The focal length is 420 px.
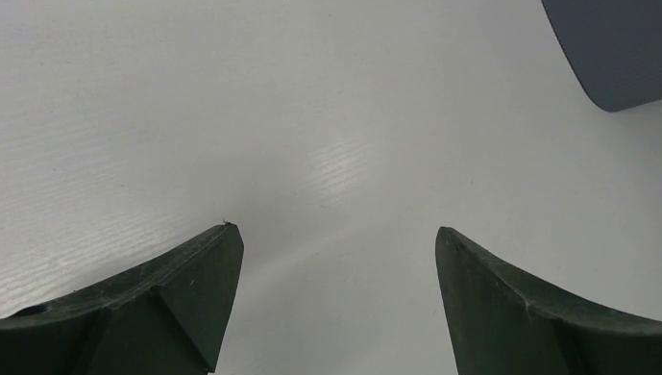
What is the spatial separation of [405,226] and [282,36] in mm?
168

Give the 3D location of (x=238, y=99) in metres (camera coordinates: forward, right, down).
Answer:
(0.279, -0.061, -0.058)

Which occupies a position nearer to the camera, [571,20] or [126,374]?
[126,374]

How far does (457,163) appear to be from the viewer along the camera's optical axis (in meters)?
0.354

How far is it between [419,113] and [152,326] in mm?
296

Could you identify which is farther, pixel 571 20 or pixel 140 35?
pixel 571 20

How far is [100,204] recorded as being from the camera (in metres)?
0.232

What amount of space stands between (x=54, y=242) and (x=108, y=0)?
0.146m

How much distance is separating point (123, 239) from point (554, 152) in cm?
39.6

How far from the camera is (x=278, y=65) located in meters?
0.297

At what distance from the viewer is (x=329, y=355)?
27.1cm

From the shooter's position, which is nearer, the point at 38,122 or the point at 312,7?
the point at 38,122

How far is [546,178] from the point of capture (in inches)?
15.84

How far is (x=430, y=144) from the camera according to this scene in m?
0.345

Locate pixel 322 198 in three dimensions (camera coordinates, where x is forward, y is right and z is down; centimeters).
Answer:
(29.1, -0.6, 0.8)

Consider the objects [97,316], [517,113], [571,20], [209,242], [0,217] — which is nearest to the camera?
[97,316]

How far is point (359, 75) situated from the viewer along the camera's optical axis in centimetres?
32.7

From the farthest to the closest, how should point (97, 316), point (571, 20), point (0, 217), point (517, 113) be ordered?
1. point (571, 20)
2. point (517, 113)
3. point (0, 217)
4. point (97, 316)

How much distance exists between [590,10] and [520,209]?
0.235 meters

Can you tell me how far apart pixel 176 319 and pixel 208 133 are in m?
0.185

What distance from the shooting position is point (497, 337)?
8.4 cm

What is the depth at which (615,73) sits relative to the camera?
431 mm

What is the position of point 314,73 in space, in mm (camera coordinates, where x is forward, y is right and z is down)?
(309, -12, -84)
